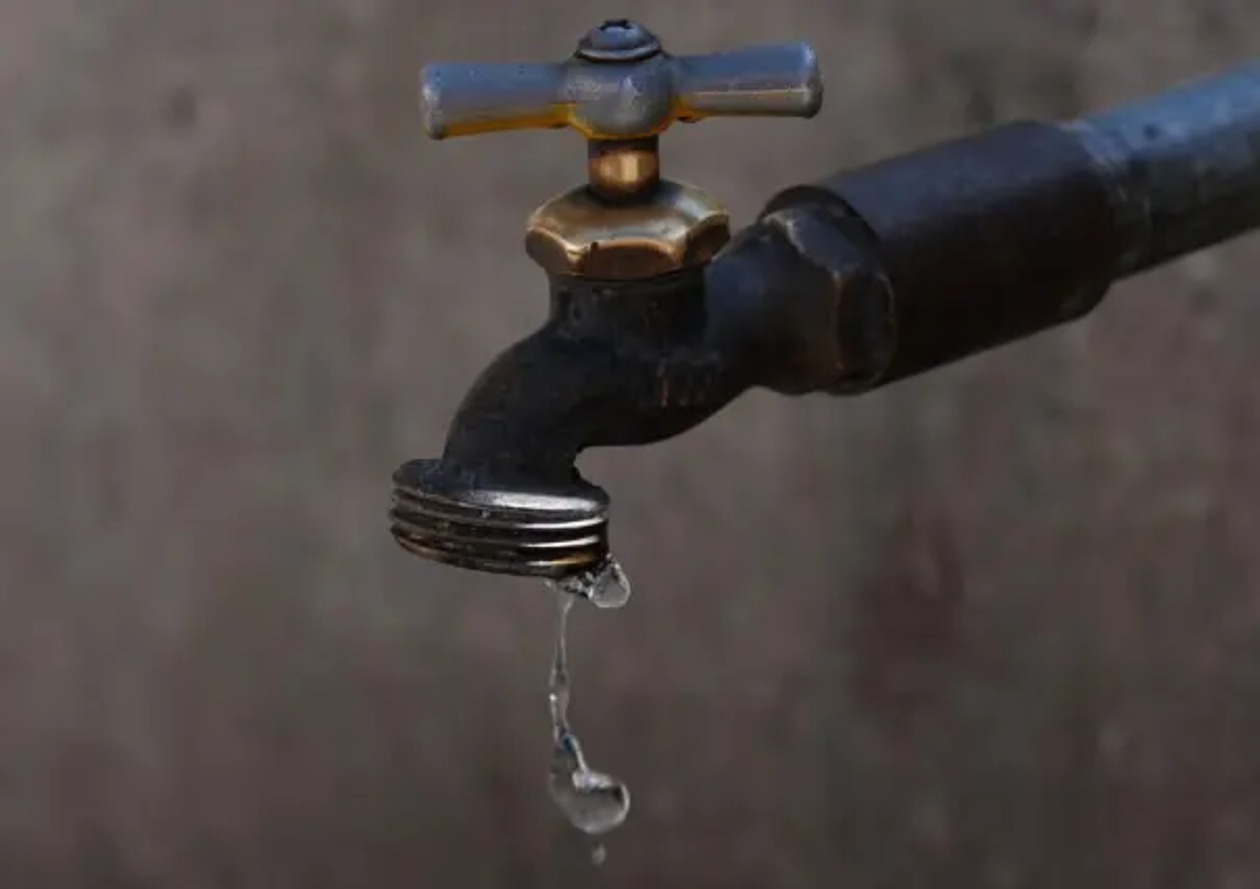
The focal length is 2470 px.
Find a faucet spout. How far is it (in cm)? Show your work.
Location: (562, 416)
Edges: (420, 554), (704, 291)
Span in the image = sqrt((704 - 420)**2 + (554 - 291)**2) = 387 px
Actual span ~ 4.8 cm
Distance from the camera = focal length * actual span / span in the image = 2470 * 4.8 / 387 = 30.6 cm
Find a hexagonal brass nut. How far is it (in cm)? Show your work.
Location: (626, 232)
Edges: (526, 241), (729, 226)
Span in the image = sqrt((729 - 526)**2 + (241 - 226)**2) = 204 px
Actual span ~ 2.5 cm
Distance from the camera = focal length * actual span / span in the image = 2470 * 2.5 / 204 = 30.3 cm
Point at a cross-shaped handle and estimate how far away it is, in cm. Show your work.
Location: (618, 88)
Edges: (422, 101), (818, 76)
Span in the image = sqrt((818 - 422)**2 + (101 - 76)**2) = 397 px
Actual span ~ 4.8 cm
Distance from the camera = focal length * actual span / span in the image = 2470 * 4.8 / 397 = 29.9 cm
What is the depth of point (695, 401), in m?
0.315
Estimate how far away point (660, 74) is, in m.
0.301
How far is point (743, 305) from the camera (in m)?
0.317
